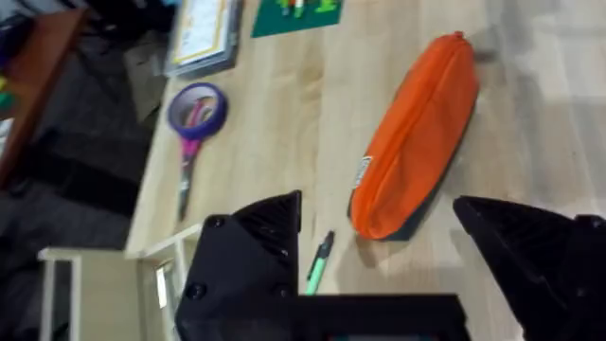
Query: Could you work out the distance between the spot at (22, 245) and the spot at (145, 281)? Give it in meters. Answer in a sentence.
Result: In the real scene, the spot at (22, 245) and the spot at (145, 281) are separated by 2.23 metres, point to point.
Query: the spot at (134, 115) further than 3.4 metres from cam
Result: No.
Query: am i right that the spot at (145, 281) is further from camera than the spot at (585, 245)
Result: Yes.
